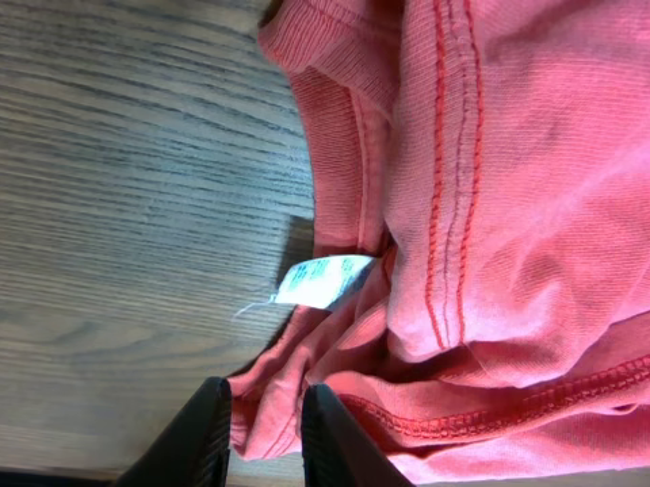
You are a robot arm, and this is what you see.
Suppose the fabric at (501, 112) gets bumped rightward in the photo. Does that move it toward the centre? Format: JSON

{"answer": "no"}

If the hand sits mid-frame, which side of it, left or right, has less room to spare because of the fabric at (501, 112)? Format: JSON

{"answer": "right"}

